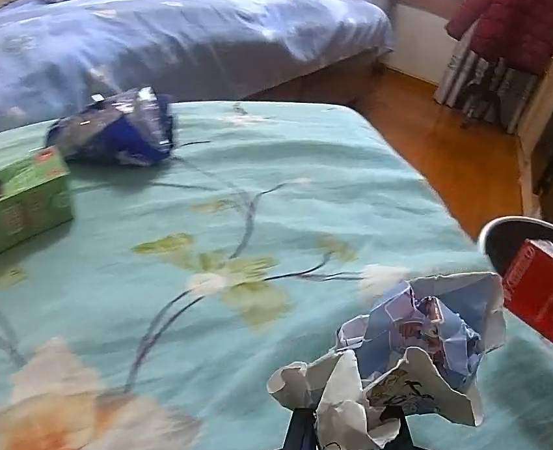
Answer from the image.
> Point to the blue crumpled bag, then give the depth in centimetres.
(115,127), 27.5 centimetres
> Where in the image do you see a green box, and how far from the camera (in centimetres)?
(10,206), 21.5 centimetres
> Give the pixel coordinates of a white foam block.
The camera can't see the white foam block from here.
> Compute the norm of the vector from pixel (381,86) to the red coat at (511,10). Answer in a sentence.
That's roughly 89.0 centimetres.
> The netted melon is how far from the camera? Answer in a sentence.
This image doesn't seem to have a netted melon in it.
